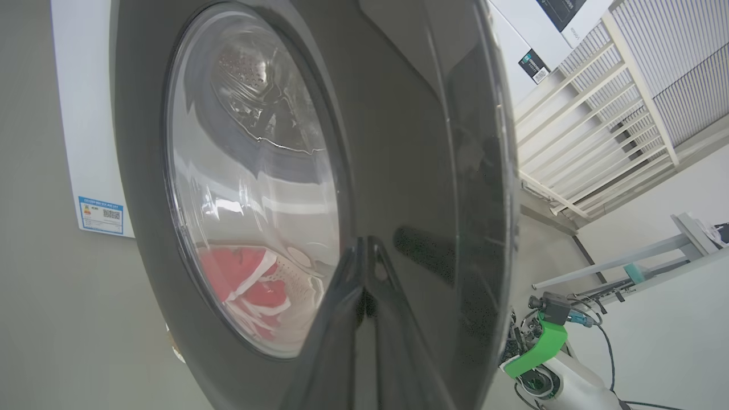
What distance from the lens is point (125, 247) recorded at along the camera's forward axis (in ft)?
1.994

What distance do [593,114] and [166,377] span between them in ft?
6.730

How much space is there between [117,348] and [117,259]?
0.186 meters

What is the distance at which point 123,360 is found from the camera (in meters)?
0.497

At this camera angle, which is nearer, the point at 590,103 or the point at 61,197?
the point at 61,197

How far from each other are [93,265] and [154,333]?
0.636ft

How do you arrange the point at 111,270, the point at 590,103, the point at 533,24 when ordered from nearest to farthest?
1. the point at 533,24
2. the point at 111,270
3. the point at 590,103

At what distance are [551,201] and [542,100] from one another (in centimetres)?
89.7

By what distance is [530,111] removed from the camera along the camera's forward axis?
1441 mm

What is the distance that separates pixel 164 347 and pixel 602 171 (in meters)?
2.408

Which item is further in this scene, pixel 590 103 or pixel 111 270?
pixel 590 103

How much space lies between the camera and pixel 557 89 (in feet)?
4.427

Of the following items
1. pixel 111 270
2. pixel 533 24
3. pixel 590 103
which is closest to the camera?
pixel 533 24

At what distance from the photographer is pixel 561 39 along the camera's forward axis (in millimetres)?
394

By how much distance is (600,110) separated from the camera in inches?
57.45

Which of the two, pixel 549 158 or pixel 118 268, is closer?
pixel 118 268

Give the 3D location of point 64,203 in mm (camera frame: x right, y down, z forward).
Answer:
(-666, 14, 581)

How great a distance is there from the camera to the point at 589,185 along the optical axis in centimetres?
190.2

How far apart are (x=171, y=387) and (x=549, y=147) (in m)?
1.956

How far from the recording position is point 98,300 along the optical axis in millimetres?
528

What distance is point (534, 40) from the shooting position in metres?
0.387

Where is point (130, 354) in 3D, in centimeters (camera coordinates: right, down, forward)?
(-44.7, 30.1, 50.7)

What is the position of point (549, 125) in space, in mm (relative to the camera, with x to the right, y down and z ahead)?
(1021, -397, 1511)
